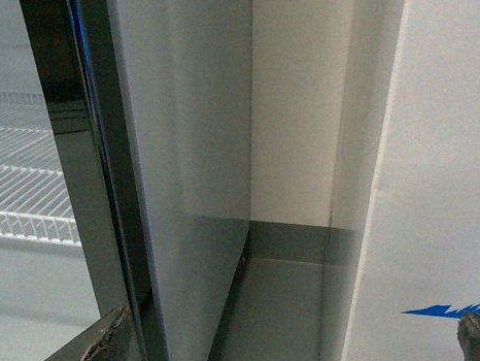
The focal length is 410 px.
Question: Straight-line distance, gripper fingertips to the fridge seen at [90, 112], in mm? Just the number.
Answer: 214

